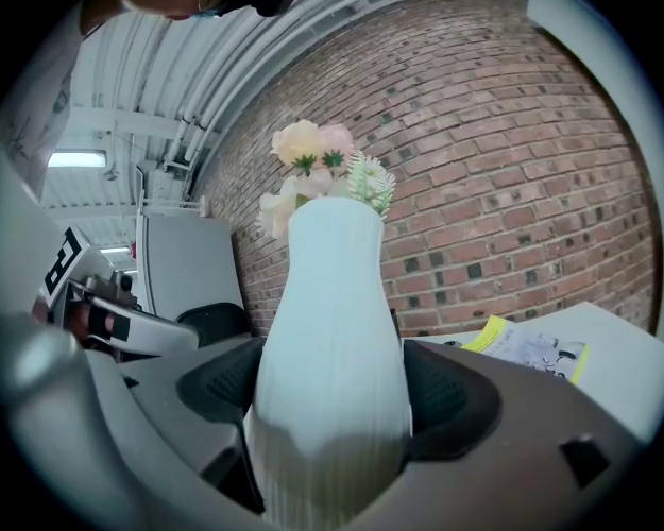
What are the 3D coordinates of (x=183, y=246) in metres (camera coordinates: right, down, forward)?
(-0.781, -0.098, 0.666)

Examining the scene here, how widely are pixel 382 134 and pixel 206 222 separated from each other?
1007mm

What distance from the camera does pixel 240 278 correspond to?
1031mm

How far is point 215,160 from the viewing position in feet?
4.15

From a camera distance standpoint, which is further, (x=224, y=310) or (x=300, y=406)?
(x=224, y=310)

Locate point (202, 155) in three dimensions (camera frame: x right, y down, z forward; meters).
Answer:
(-1.612, -1.368, 1.441)

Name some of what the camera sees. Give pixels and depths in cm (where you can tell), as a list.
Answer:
- flowers (322, 166)
- vase (328, 357): 5.5 cm

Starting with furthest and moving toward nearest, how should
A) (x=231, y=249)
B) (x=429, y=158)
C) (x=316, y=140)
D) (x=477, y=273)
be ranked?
1. (x=231, y=249)
2. (x=429, y=158)
3. (x=477, y=273)
4. (x=316, y=140)

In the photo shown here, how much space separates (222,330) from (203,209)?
122.2cm

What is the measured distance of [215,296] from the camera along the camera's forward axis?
76.3 centimetres

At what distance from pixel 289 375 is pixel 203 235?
3.422 ft

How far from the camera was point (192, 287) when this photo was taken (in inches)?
26.44

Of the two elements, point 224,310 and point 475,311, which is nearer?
point 475,311

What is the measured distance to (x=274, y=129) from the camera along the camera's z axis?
2.425 feet

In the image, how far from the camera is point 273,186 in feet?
2.52

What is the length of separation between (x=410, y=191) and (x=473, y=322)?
1.436 feet

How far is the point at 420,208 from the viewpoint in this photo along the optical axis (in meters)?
0.43

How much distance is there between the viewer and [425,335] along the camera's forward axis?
1.466 ft
